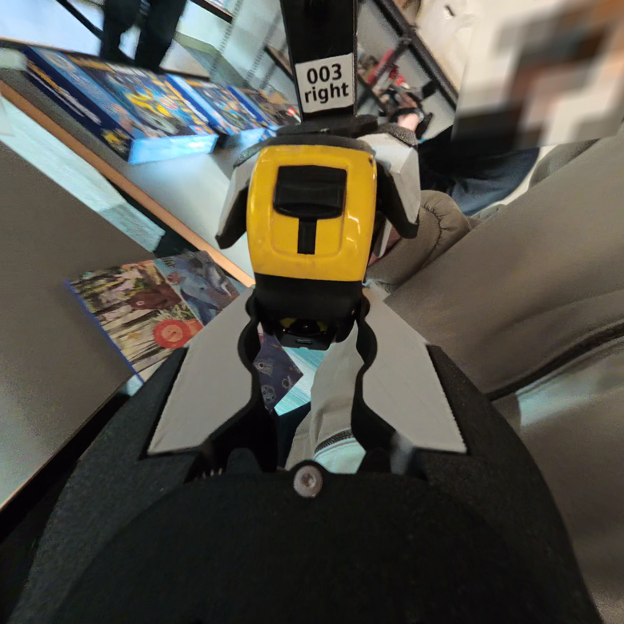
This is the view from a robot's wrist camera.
Does the spot at x=327, y=130 or the spot at x=443, y=309 sit farther from the camera? Reply in plain English. -> For the spot at x=327, y=130 versus the spot at x=443, y=309, the deeper object is the spot at x=443, y=309.
does the spot at x=441, y=319 sit closer to the lens than the spot at x=308, y=232 does -> No
Checking: how far is the spot at x=485, y=314 from my camera right now? Reply in plain English. -> The range from the camera to the spot at x=485, y=314 is 213 mm.
Let me know the depth of the spot at x=130, y=247. Reply in plain English. -> The camera is separated from the spot at x=130, y=247 by 417 mm.
What's the distance from my viewpoint to the spot at x=317, y=204? Reply in plain English. -> From the viewpoint of this photo, the spot at x=317, y=204 is 92 mm away.
How far do you reckon the spot at x=485, y=314 is from the spot at x=308, y=232? Reply in plain English. -> distance from the spot at x=485, y=314 to the spot at x=308, y=232 is roughly 186 mm
